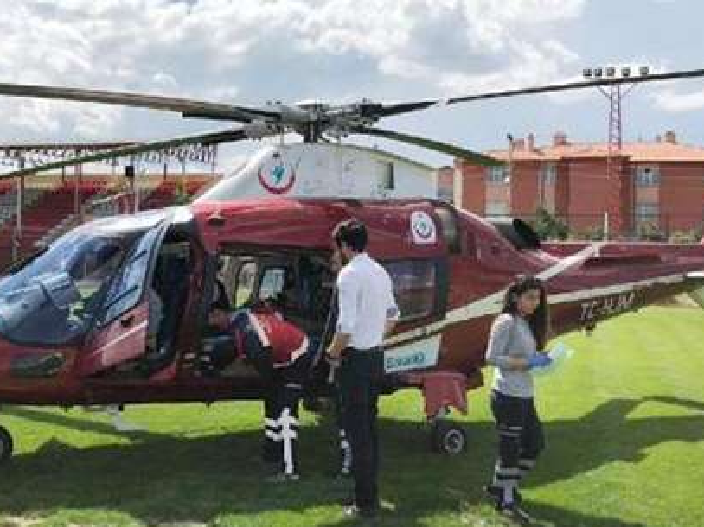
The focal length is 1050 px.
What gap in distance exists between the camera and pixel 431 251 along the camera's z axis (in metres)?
9.60

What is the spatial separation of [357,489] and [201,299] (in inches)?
83.5

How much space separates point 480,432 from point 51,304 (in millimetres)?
4523

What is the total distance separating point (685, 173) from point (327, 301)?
69319mm

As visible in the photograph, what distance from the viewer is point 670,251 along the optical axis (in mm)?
12734

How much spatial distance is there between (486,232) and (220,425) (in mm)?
3211

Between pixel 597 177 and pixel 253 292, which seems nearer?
pixel 253 292

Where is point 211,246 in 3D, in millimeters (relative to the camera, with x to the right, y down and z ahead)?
(-1122, -139, 8351)

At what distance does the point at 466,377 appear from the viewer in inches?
392

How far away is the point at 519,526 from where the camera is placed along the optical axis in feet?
22.8

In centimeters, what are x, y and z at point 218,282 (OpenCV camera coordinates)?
(-113, 16, 887)

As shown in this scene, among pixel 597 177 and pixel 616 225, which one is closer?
pixel 616 225

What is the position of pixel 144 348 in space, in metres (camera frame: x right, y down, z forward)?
(-1.59, 0.65, 7.98)

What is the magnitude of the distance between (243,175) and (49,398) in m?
2.64

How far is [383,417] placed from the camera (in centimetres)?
1103

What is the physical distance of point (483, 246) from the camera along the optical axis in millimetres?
10096

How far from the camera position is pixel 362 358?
7.01 meters

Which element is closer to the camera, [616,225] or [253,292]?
[253,292]

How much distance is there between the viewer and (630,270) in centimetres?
1190

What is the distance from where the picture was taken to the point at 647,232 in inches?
2051

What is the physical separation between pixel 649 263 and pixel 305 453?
203 inches

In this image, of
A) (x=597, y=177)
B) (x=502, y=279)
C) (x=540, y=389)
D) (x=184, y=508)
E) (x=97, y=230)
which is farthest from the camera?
(x=597, y=177)

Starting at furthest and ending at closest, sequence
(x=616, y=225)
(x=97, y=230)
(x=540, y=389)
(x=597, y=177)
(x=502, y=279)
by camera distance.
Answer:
(x=597, y=177) → (x=616, y=225) → (x=540, y=389) → (x=502, y=279) → (x=97, y=230)
